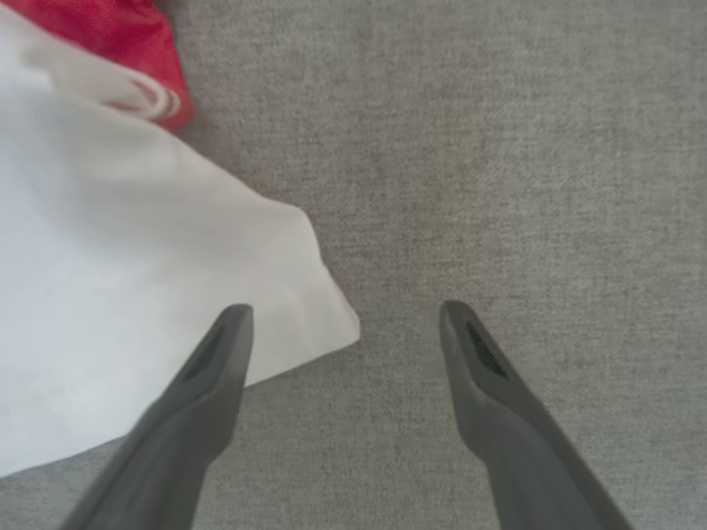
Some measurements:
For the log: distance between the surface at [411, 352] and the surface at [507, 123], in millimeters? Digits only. 58
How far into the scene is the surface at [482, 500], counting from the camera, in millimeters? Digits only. 118
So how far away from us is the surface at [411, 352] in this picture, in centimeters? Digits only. 11.3
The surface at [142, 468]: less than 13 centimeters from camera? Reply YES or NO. YES.
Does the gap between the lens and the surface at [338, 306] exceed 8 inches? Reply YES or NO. NO.
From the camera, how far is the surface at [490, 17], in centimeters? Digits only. 10.7
